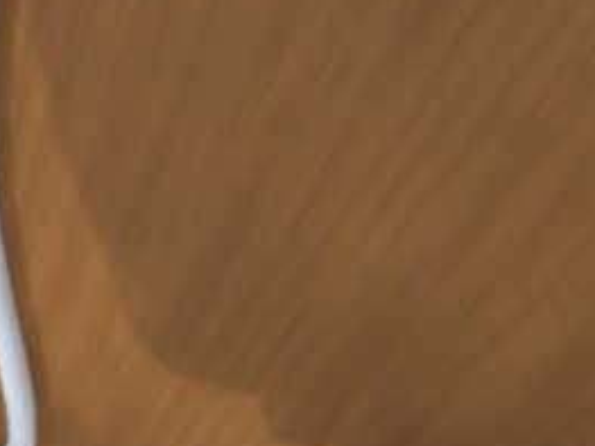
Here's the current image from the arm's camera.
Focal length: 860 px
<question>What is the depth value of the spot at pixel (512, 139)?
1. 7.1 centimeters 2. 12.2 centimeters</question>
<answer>2</answer>
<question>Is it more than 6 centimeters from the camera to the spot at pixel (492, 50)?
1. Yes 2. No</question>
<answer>1</answer>
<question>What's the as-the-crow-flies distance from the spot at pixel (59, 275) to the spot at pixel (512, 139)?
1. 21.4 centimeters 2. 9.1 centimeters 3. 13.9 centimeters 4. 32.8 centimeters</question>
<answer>2</answer>
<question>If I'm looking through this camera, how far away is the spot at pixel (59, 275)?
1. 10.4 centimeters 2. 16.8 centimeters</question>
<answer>2</answer>
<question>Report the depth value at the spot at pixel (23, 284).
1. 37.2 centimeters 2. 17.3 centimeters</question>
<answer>2</answer>
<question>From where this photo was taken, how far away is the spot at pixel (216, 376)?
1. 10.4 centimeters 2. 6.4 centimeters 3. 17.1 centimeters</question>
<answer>3</answer>
